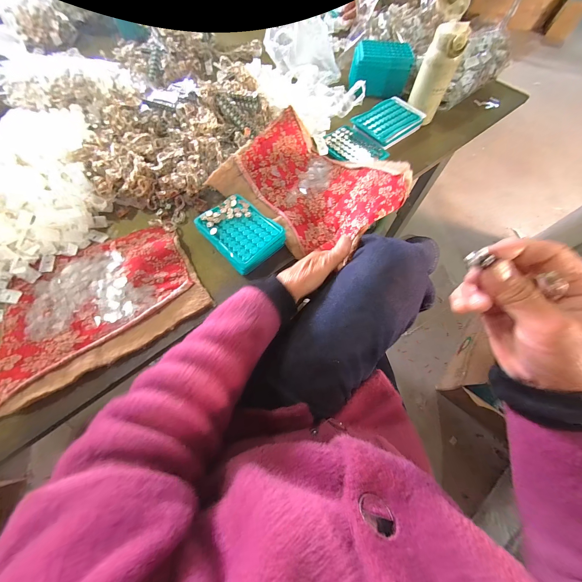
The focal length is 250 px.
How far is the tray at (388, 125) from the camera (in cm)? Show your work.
Edges: (350, 122), (425, 117)
Real size ≈ 16.6 cm
Size in the image = √((425 − 350)² + (122 − 117)²) = 75 px
Distance = focal length × real size ÷ size in the image = 250 × 16.6 ÷ 75 = 55.3 cm
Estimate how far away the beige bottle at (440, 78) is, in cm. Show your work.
Edges: (466, 21), (422, 124)
Real size ≈ 23.1 cm
Size in the image = √((466 − 422)² + (124 − 21)²) = 112 px
Distance = focal length × real size ÷ size in the image = 250 × 23.1 ÷ 112 = 51.6 cm
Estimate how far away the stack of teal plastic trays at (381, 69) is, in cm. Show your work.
Edges: (350, 68), (412, 68)
Real size ≈ 15.7 cm
Size in the image = 412 − 350 = 62 px
Distance = focal length × real size ÷ size in the image = 250 × 15.7 ÷ 62 = 63.3 cm
